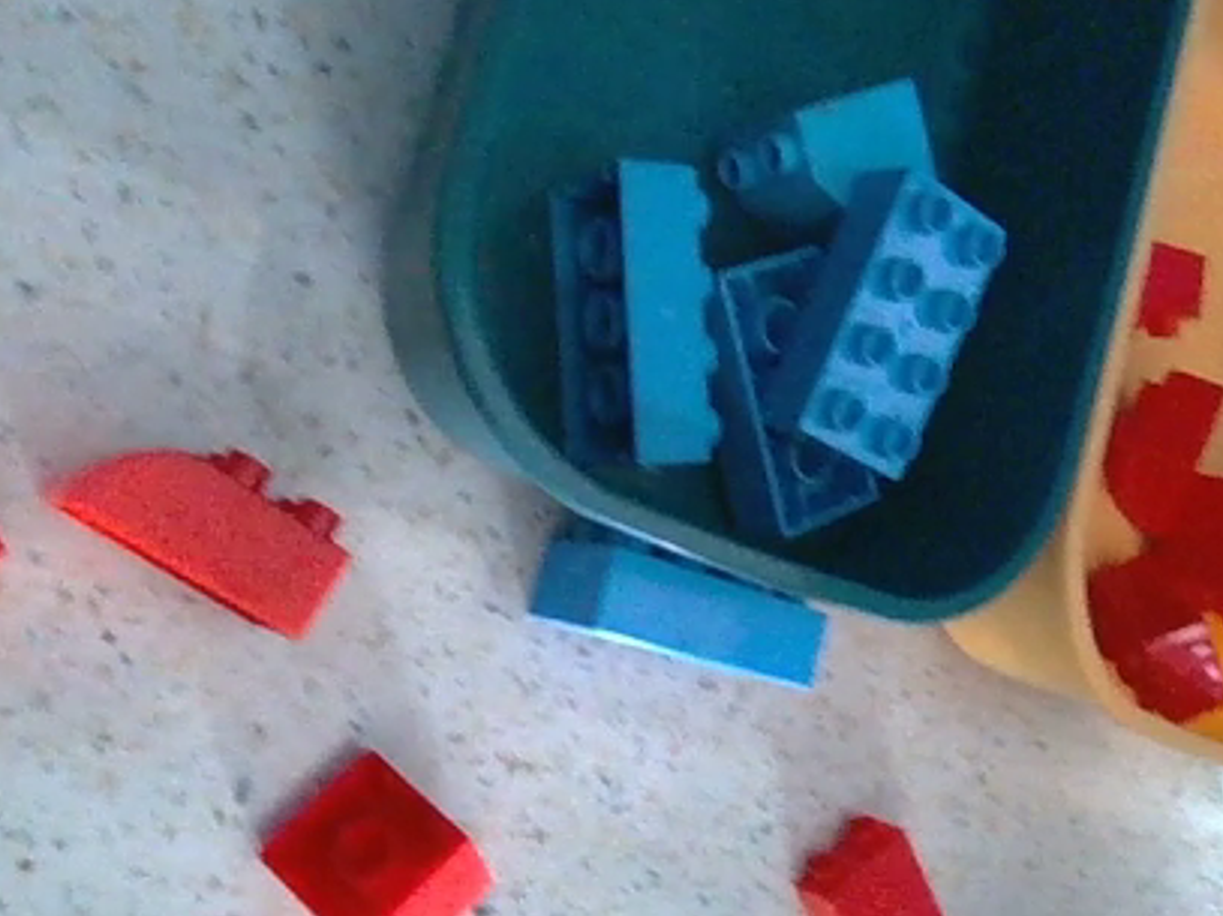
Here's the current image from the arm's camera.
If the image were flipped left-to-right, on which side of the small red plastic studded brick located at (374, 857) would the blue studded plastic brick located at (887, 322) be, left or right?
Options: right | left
left
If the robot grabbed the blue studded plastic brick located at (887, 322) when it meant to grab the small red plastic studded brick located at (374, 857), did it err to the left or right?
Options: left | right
right
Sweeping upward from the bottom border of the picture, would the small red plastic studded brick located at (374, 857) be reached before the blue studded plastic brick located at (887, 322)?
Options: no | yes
yes
